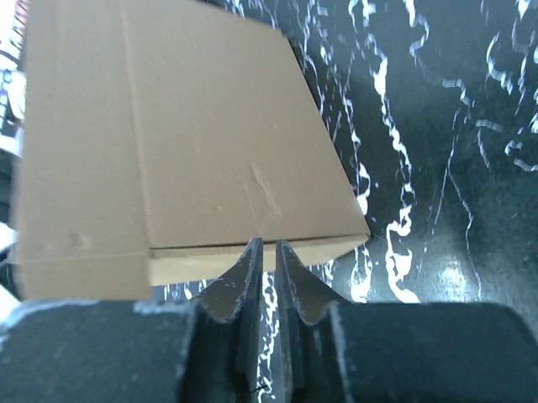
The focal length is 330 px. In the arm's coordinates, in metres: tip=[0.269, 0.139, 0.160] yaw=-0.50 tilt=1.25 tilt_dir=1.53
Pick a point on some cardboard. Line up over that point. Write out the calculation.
Cardboard: at (178, 146)
Spot straight below the gripper: (433, 248)
Error right in the picture ~ -0.084 m
Error up in the picture ~ 0.069 m
Picture right, in the arm's axes = (cos(yaw), sin(yaw)) = (cos(-0.50), sin(-0.50)) = (0.878, -0.479)
Picture up, in the arm's axes = (-sin(yaw), cos(yaw)) = (0.479, 0.878)
Move = error right * picture right + error up * picture up = -0.084 * (0.878, -0.479) + 0.069 * (0.479, 0.878) = (-0.041, 0.101) m
Goal = tip + move = (0.269, 0.139) + (-0.041, 0.101) = (0.228, 0.240) m
Distance to move = sqrt((-0.041)**2 + 0.101**2) = 0.109 m
Lined up before moving (within 0.02 m)? 0.109 >= 0.02, so no
